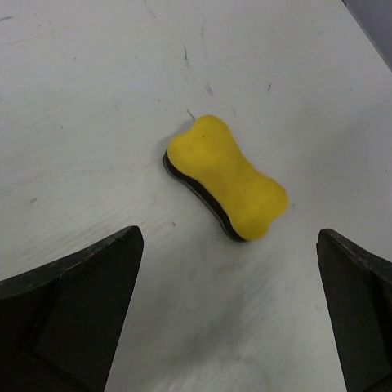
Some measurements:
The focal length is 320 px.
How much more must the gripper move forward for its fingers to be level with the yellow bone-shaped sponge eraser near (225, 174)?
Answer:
0.040 metres or so.
